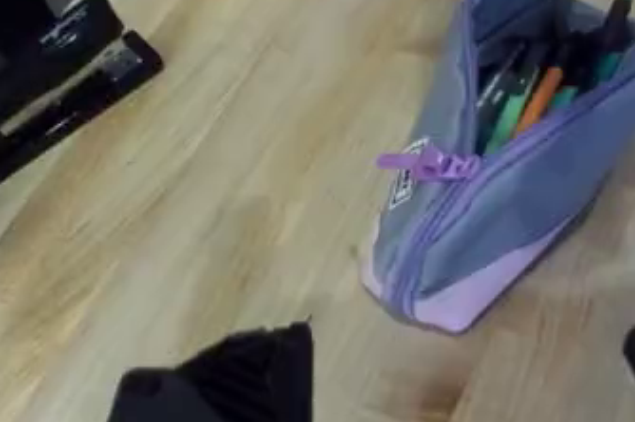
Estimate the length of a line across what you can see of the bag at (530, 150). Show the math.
Actual size ≈ 10.4 cm
Endpoints: (427, 97), (601, 187)
Size in the image = sqrt((601 - 427)^2 + (187 - 97)^2) = 196 px
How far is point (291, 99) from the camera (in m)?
0.480
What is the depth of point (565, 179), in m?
0.347
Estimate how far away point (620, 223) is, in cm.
40.3
